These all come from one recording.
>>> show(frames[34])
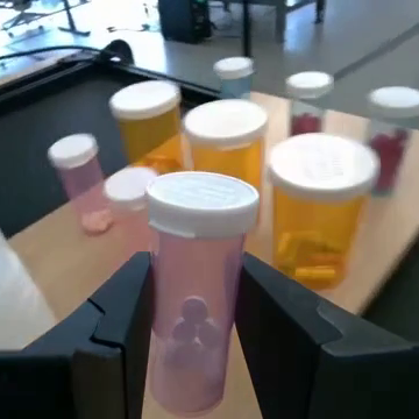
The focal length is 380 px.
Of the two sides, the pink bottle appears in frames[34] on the left.
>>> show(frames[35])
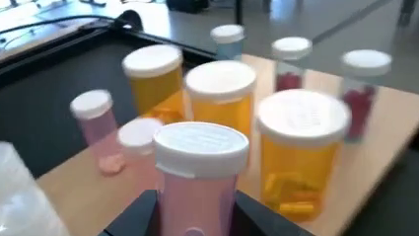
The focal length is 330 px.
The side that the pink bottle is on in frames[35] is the left.
